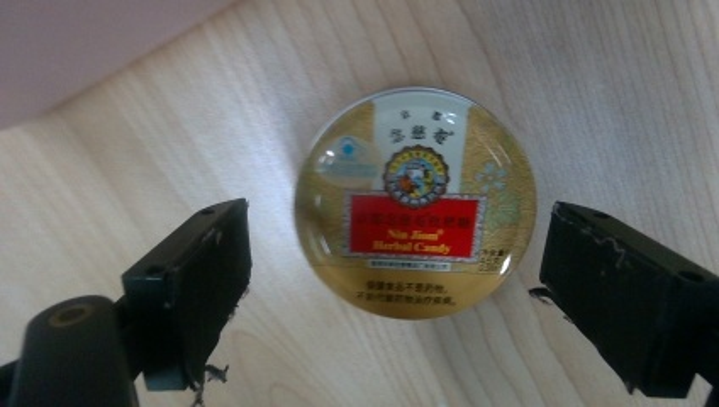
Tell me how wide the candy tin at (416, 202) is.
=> 6.8 centimeters
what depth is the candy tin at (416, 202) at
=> 10.4 centimeters
